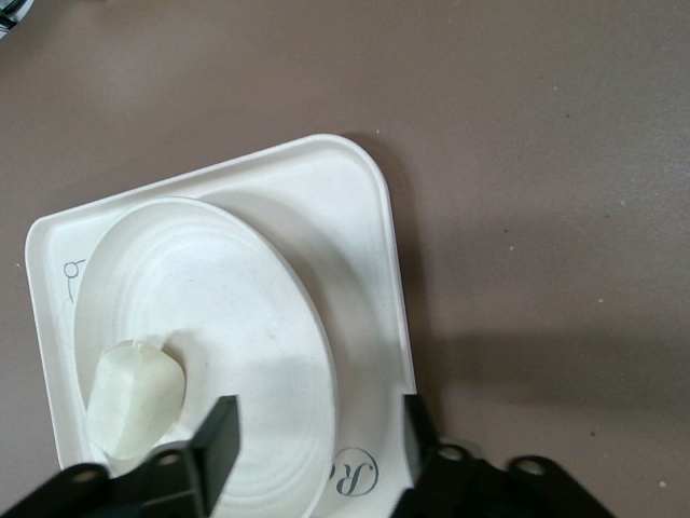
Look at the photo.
Operator: Straight-line distance, the bun near <136, 398> to point <415, 454>? It may not be in the frame, in which case answer unknown.
Robot: 6.8 in
Operator: Where in the image do you see any tray, and how far from the camera (in inches)? It may not be in the frame, in which case answer unknown.
Robot: <345, 206>, 7.9 in
Operator: From the camera, how far is point <58, 461>?
Robot: 13.4 in
Operator: Give an estimate of the distance between point <176, 208> and point <60, 295>.
Robot: 7.0 in
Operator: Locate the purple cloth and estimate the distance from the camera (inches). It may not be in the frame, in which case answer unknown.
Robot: unknown
